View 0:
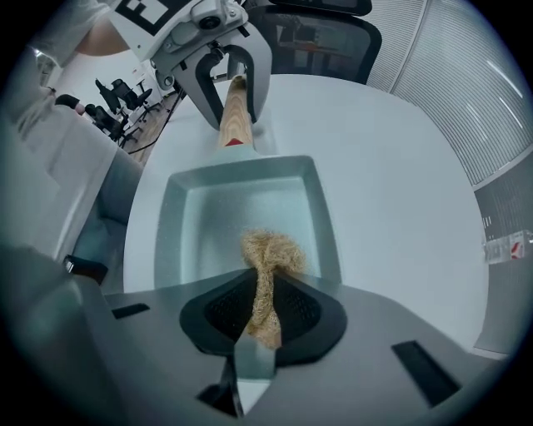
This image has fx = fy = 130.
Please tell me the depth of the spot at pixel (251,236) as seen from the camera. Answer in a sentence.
The camera is separated from the spot at pixel (251,236) by 119 mm.
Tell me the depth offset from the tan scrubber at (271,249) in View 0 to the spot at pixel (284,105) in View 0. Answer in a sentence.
The additional distance from the camera to the spot at pixel (284,105) in View 0, beyond the tan scrubber at (271,249) in View 0, is 77 mm.
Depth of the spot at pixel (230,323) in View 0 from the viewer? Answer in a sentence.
The camera is separated from the spot at pixel (230,323) in View 0 by 65 mm.
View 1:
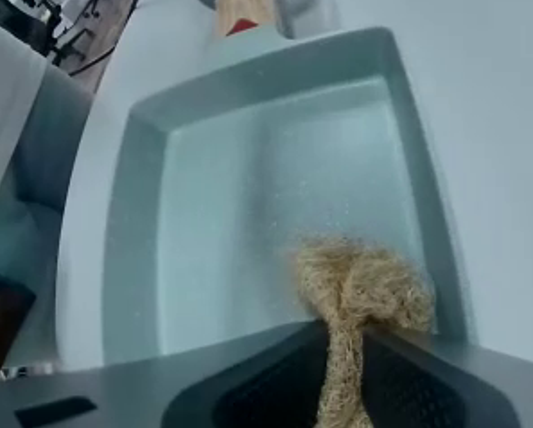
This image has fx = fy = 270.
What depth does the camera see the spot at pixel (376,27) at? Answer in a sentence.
The range from the camera to the spot at pixel (376,27) is 101 mm.
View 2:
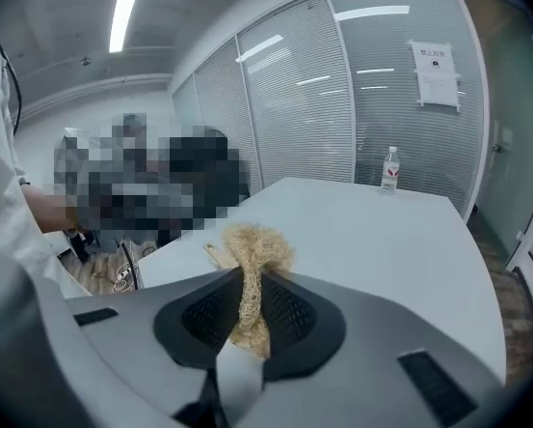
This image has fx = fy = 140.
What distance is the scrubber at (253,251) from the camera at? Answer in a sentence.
Measured from the camera, the scrubber at (253,251) is 111 mm away.
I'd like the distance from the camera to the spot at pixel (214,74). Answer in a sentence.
The estimated depth of the spot at pixel (214,74) from the camera is 1306 mm.
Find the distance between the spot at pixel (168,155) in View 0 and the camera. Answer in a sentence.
The depth of the spot at pixel (168,155) in View 0 is 167 mm.
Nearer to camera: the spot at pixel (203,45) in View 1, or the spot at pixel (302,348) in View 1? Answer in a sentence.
Of the spot at pixel (203,45) in View 1 and the spot at pixel (302,348) in View 1, the one in front from the camera's view is the spot at pixel (302,348) in View 1.
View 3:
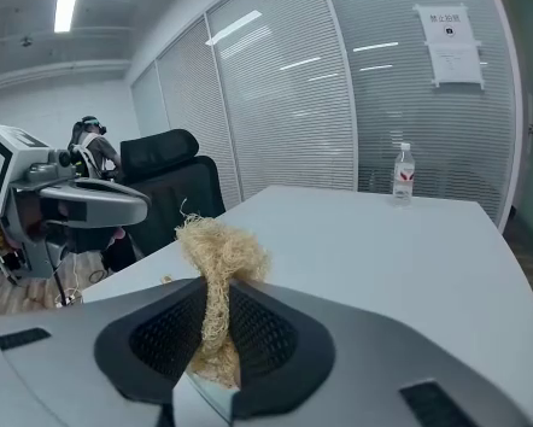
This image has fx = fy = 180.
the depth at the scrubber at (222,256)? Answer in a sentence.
The range from the camera to the scrubber at (222,256) is 109 mm.
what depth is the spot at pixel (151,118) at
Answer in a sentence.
The distance from the camera to the spot at pixel (151,118) is 2036 mm.
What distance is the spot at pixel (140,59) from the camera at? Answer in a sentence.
The spot at pixel (140,59) lies at roughly 1638 mm from the camera.
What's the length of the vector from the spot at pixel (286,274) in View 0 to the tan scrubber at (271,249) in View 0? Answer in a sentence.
A string stretched from the spot at pixel (286,274) in View 0 to the tan scrubber at (271,249) in View 0 would measure 25 mm.
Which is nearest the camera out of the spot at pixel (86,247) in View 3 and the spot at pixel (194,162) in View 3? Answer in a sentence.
Between the spot at pixel (86,247) in View 3 and the spot at pixel (194,162) in View 3, the one more in the foreground is the spot at pixel (86,247) in View 3.
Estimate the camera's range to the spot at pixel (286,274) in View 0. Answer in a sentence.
The spot at pixel (286,274) in View 0 appears at a camera distance of 97 mm.
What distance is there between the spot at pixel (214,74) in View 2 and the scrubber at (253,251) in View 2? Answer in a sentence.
A straight line from the spot at pixel (214,74) in View 2 to the scrubber at (253,251) in View 2 would be 2229 mm long.
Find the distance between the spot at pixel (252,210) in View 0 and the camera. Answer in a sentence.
The photo places the spot at pixel (252,210) in View 0 at a depth of 129 mm.
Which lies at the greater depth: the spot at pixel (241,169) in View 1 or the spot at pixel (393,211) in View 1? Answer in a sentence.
Between the spot at pixel (241,169) in View 1 and the spot at pixel (393,211) in View 1, the greater distance from the camera belongs to the spot at pixel (241,169) in View 1.
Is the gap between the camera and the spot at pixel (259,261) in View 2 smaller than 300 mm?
Yes
